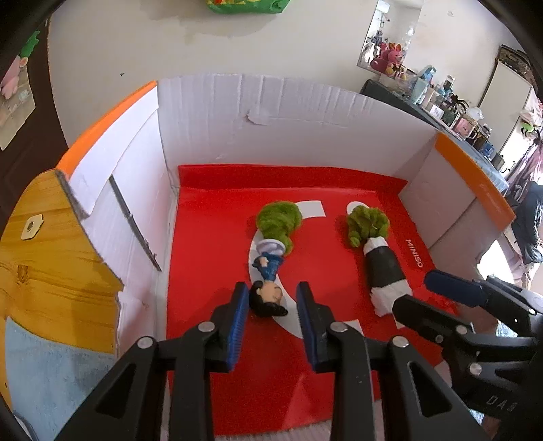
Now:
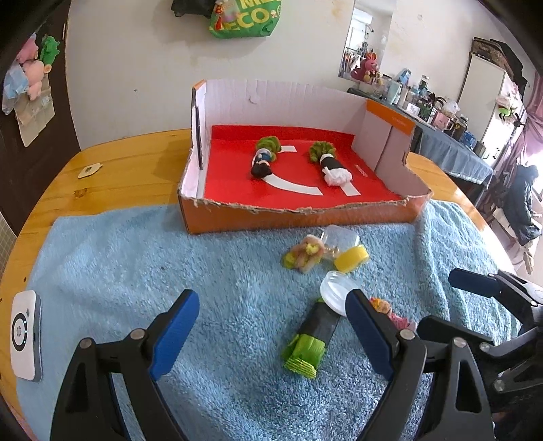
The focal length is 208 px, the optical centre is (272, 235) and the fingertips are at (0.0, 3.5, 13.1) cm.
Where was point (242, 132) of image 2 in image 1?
[234, 176]
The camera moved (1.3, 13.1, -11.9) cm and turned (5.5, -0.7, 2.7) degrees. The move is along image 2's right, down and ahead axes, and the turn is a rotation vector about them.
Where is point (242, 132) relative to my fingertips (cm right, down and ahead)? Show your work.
In image 1: (234, 176)
Lens distortion: too large to triangulate
Depth ≈ 30.4 cm
Right of the camera ≈ -4.8 cm
Down from the camera ≈ -16.5 cm
Offset = (right, down, depth) − fingertips = (-4.8, -16.5, 30.4) − (0.0, 3.5, 13.1) = (-4.8, -20.0, 17.3) cm
Would closing now pinch that exact spot? no
